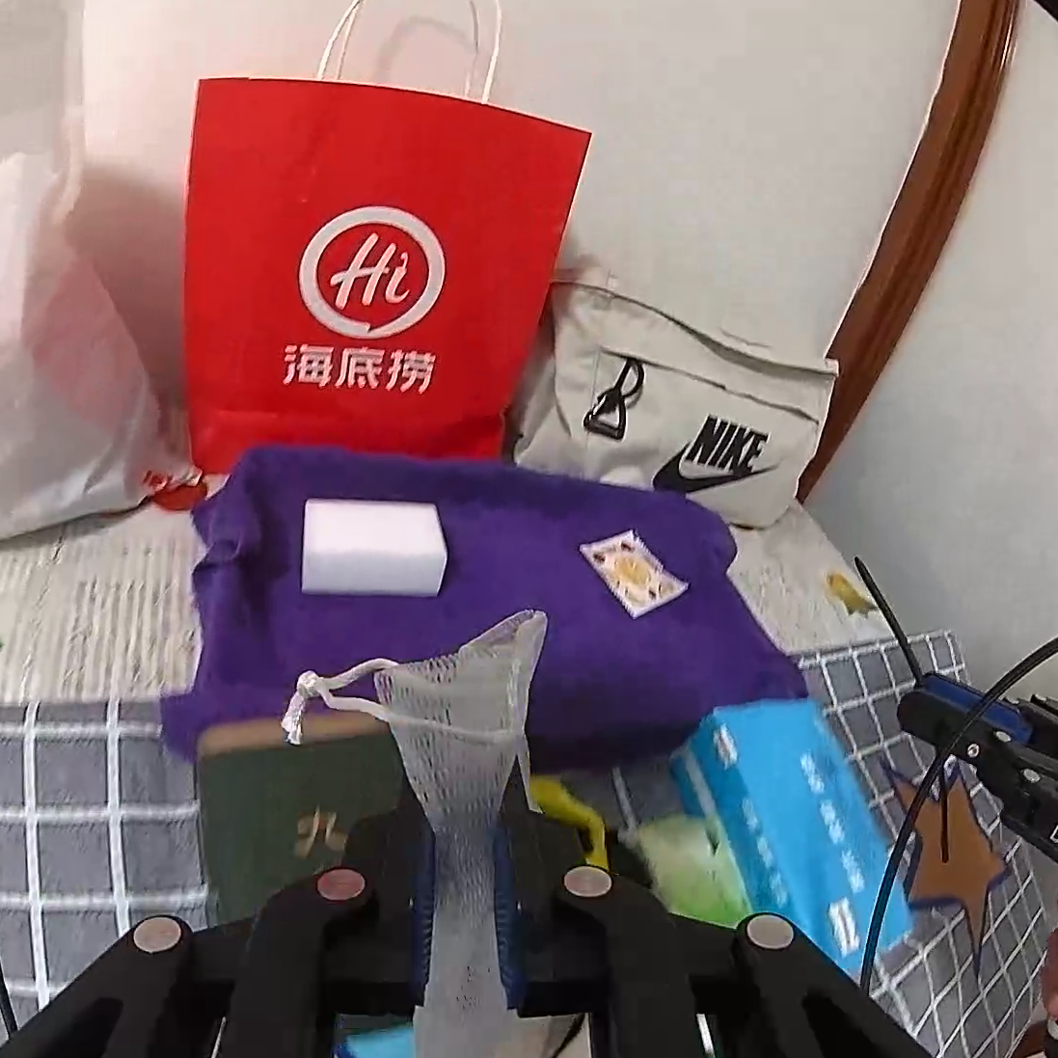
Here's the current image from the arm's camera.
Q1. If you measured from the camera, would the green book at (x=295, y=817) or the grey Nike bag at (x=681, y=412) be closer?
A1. The green book is closer.

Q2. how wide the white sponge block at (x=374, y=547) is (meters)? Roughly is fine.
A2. roughly 0.06m

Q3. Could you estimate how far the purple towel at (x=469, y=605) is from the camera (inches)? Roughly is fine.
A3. Depth: 14in.

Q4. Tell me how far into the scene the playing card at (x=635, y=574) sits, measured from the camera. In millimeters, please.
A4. About 415mm.

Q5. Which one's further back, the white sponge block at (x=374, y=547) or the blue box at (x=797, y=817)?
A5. the white sponge block

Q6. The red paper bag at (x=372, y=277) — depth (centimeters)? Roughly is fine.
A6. Roughly 31cm from the viewpoint.

